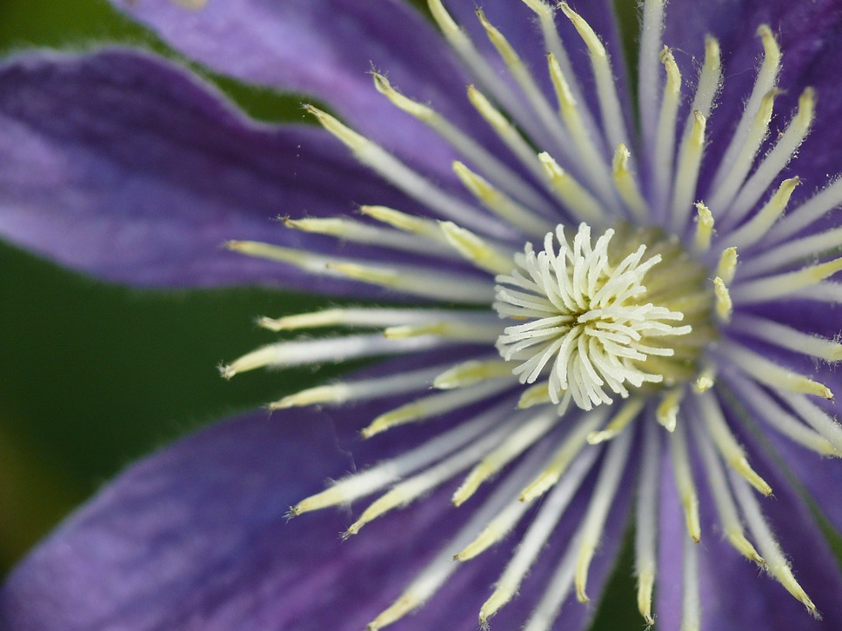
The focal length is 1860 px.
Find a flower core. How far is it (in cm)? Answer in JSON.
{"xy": [591, 316], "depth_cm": 8.3}
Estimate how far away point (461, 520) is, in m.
0.092
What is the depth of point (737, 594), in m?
0.089
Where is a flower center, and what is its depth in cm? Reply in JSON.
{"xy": [604, 315], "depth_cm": 8.2}
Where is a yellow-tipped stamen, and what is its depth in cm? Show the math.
Location: (405, 462)
Endpoints: (290, 514), (508, 414)
Apparent size = sqrt((508 - 290)^2 + (514 - 414)^2) = 240 px
True size ≈ 1.1 cm
Depth = focal length * true size / apparent size = 1860 * 1.1 / 240 = 8.5 cm
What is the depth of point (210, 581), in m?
0.090
